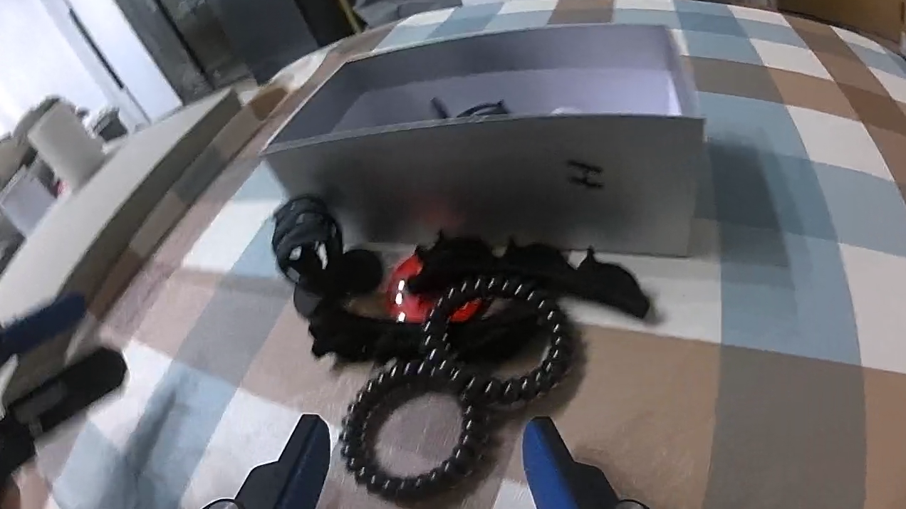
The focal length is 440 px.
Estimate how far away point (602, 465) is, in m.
0.122
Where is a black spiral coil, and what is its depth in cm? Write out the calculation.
Location: (477, 394)
Edges: (362, 485), (544, 293)
Span in the image = √((544 - 362)² + (485 - 293)²) = 265 px
True span ≈ 9.2 cm
Depth = focal length · true span / span in the image = 440 · 9.2 / 265 = 15.3 cm
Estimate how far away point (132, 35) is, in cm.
185.0
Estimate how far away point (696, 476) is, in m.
0.109
